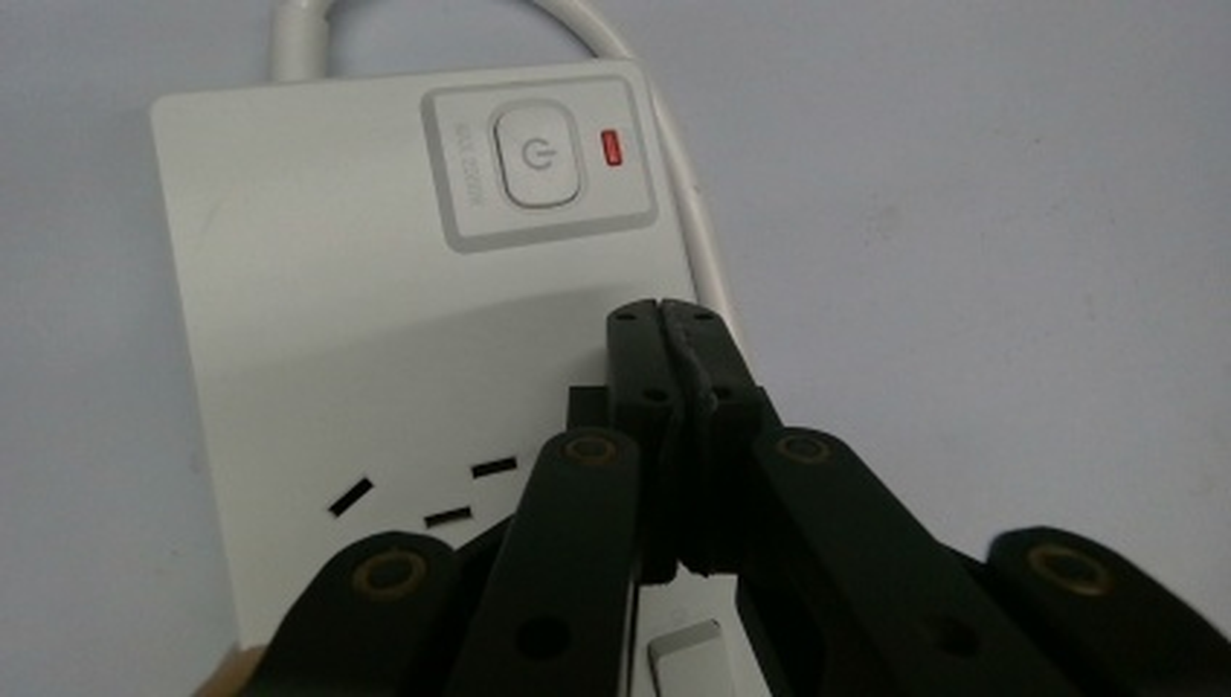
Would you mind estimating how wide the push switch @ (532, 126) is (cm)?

1.3 cm.

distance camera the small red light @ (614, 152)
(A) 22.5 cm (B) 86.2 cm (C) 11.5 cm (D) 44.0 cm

C

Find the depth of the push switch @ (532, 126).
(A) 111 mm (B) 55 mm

A

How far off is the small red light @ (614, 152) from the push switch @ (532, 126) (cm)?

1.5 cm.

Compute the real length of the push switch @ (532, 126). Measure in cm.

1.9 cm.

